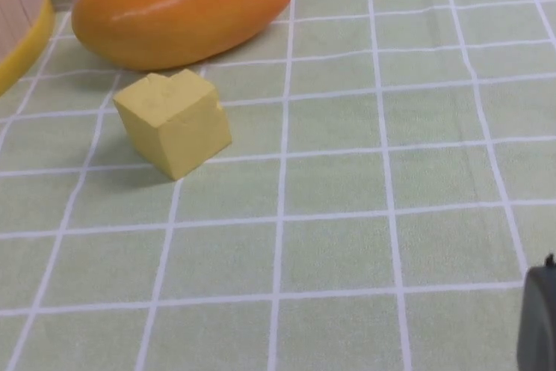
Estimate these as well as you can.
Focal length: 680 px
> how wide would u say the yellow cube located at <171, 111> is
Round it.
Approx. 5 centimeters.
